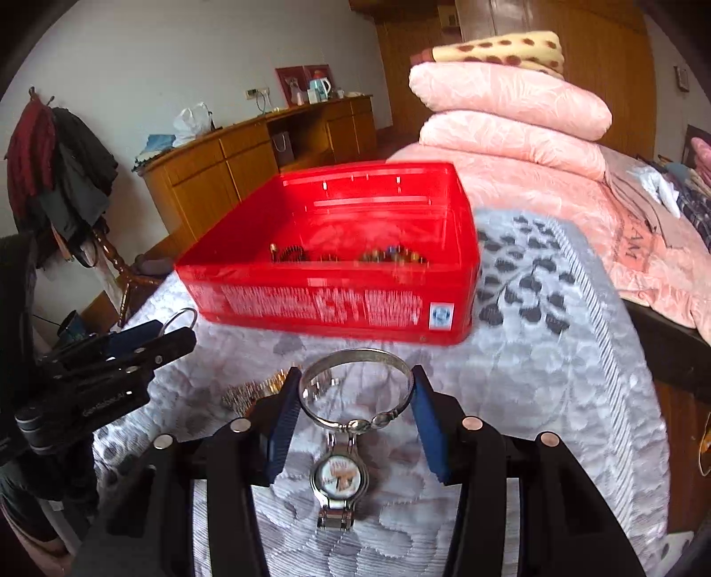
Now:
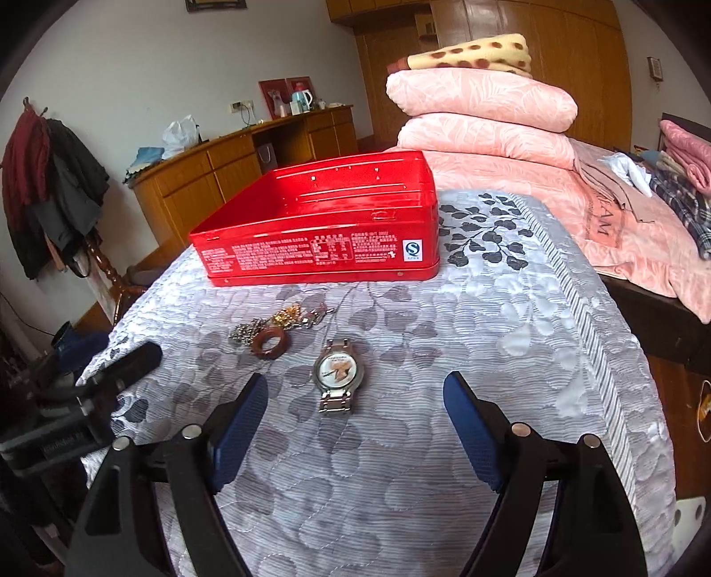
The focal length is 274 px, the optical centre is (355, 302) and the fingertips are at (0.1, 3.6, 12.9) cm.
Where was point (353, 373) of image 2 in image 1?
[357, 484]
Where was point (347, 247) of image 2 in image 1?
[360, 305]
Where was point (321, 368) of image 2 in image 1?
[320, 472]
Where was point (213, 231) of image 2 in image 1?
[200, 269]
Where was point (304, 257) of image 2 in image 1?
[306, 311]
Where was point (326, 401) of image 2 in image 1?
[324, 513]
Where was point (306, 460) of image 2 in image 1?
[303, 560]
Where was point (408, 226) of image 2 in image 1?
[438, 289]
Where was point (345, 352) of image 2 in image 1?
[348, 455]
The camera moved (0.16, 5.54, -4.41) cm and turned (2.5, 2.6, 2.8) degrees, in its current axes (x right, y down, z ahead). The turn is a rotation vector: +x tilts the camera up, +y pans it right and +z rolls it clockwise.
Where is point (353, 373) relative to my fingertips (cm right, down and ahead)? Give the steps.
Match in image 1: (357, 484)
Lens distortion: too large to triangulate
Depth ≈ 15.6 cm
Right of the camera = (x - centre x) * depth / focal length = (353 - 355) * 15.6 / 274 = -0.1 cm
Down from the camera = (y - centre y) * depth / focal length = (373 - 302) * 15.6 / 274 = 4.0 cm
Offset = (right, down, depth) - fingertips = (-0.1, 4.0, 15.6) - (0.1, 3.6, 12.9) = (-0.2, 0.4, 2.7) cm
Between the fingers? no
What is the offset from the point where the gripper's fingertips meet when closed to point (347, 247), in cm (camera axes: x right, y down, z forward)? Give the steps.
Match in image 1: (360, 305)
Lens distortion: small
Without the rotation = (360, 305) rotated by (-2.5, -2.6, -2.8) degrees = (348, 317)
Disparity in y = 317 - 247 = 70 px
Pixels from centre = 317 - 302 = 15 px
Depth = (focal length * move down - pixels from centre * move ahead) / disparity = (274 * 5.54 - 15 * (-4.41)) / 70 = (1517.96 - (-66.15)) / 70 = 1584.11 / 70 = 22.6 cm
Right of the camera ≈ -0.6 cm
Down from the camera ≈ -4.7 cm
Offset = (right, down, depth) - fingertips = (-0.6, -4.7, 22.6) - (0.1, 3.6, 12.9) = (-0.7, -8.3, 9.7) cm
Between the fingers? no
